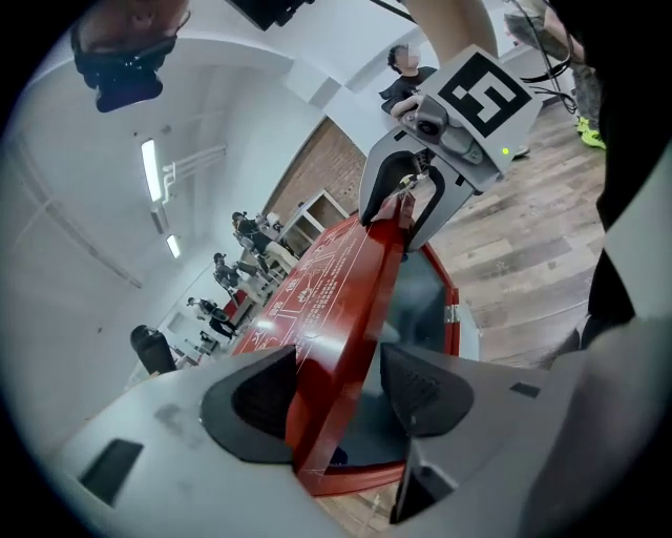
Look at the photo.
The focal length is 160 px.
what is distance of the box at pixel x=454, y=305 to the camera 26 cm
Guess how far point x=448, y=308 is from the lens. 26 cm
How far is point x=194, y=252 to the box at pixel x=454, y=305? 661 cm
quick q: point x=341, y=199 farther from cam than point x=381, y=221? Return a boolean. true
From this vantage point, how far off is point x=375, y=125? 151 cm
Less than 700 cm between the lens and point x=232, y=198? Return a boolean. true
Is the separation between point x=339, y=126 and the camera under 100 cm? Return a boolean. false
